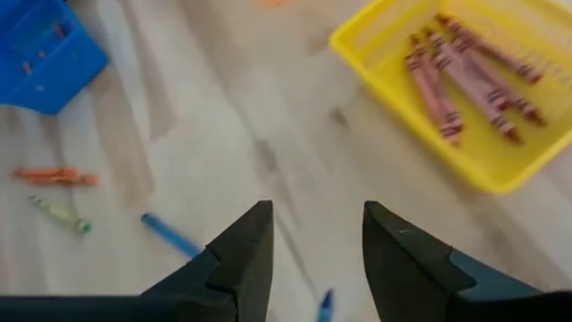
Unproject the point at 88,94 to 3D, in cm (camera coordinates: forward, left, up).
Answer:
(40.3, 22.0, 7.4)

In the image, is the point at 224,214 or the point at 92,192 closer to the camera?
the point at 224,214

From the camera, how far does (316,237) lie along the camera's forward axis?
26.7 cm

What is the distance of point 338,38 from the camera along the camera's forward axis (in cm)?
25.3

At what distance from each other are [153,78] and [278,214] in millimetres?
207

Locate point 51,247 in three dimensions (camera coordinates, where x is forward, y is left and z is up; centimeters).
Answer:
(34.5, 22.3, -8.3)

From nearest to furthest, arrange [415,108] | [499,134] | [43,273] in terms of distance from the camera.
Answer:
[499,134] → [415,108] → [43,273]

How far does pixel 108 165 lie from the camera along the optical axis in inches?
14.05

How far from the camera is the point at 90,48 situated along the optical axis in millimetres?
380

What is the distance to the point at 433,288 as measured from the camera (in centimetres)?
6.5

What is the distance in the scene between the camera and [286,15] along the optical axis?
349 mm

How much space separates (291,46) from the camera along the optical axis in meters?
0.335

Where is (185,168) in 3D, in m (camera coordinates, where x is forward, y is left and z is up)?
(0.326, 0.090, -0.007)

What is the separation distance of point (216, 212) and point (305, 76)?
140mm

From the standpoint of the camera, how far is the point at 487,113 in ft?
0.815

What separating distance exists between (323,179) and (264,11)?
0.618 ft

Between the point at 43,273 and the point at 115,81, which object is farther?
the point at 115,81

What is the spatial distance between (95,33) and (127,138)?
168 mm

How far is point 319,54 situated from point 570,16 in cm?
17.8

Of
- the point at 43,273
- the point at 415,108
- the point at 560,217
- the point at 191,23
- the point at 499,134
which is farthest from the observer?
the point at 191,23

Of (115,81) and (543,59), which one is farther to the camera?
(115,81)

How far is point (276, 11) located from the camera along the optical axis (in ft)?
1.163

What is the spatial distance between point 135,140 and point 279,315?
0.218 meters
